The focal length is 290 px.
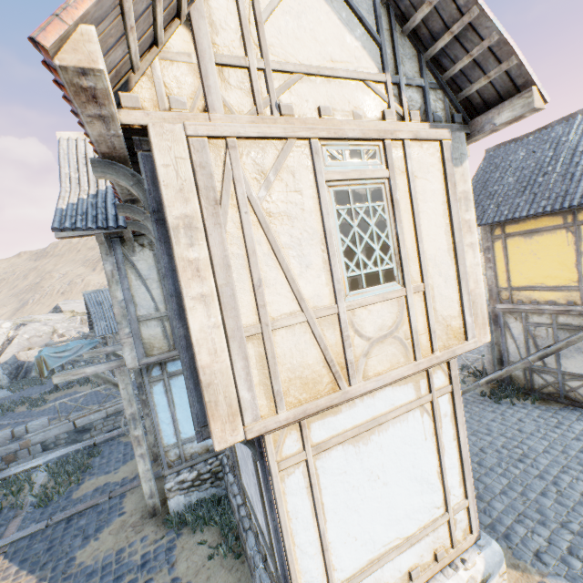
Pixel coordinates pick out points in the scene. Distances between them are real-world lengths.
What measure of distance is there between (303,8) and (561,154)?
997 cm

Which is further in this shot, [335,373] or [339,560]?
[339,560]

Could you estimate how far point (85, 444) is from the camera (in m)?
11.5

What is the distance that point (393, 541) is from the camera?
152 inches

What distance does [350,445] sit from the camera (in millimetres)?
3574

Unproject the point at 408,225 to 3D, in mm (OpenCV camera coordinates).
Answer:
(1473, -831, 3668)

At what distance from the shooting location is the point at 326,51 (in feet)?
10.9

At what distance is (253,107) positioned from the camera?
296 centimetres

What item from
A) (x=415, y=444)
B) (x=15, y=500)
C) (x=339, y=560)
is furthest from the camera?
(x=15, y=500)

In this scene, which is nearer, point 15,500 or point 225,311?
point 225,311

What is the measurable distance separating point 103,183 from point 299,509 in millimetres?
7592

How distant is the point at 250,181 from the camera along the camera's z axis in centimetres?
286

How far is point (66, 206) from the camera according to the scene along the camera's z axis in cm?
604

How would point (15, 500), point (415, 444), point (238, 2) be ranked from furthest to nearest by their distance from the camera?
point (15, 500) > point (415, 444) > point (238, 2)

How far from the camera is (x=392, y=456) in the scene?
3834mm

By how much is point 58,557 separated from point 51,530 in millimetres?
1234

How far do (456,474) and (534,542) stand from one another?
2.75 meters

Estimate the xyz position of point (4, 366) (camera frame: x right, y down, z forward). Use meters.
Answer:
(-24.56, 6.42, 24.91)

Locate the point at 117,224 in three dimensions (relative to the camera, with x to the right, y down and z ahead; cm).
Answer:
(-354, -137, 595)

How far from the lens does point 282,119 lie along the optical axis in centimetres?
305

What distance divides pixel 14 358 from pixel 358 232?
3551 centimetres

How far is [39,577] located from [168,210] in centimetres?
889
